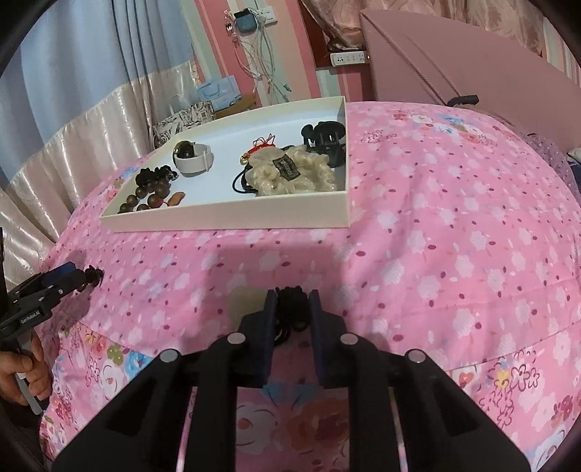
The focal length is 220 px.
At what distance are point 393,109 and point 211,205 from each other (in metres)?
0.30

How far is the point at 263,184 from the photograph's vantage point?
0.17m

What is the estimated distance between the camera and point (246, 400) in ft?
0.31

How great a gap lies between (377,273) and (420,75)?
36.18 inches

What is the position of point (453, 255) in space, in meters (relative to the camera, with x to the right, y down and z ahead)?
(0.106, 0.011, 0.118)

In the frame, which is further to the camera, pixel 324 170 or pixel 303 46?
pixel 303 46

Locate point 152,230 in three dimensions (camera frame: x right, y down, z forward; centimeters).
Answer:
(-15.7, -0.9, 22.0)

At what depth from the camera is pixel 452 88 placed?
0.57 m

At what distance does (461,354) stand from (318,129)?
218mm

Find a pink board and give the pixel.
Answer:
(454,62)

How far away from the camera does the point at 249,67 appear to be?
2.616ft

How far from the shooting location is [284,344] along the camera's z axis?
0.376 feet

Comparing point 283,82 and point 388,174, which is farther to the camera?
point 283,82

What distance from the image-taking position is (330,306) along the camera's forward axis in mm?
124

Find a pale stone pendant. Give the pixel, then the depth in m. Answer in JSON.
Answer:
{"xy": [242, 301], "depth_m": 0.140}

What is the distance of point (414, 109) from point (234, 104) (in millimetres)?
733

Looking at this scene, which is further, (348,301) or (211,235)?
(211,235)

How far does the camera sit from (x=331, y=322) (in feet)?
0.29

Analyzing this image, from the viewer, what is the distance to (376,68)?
2.026ft
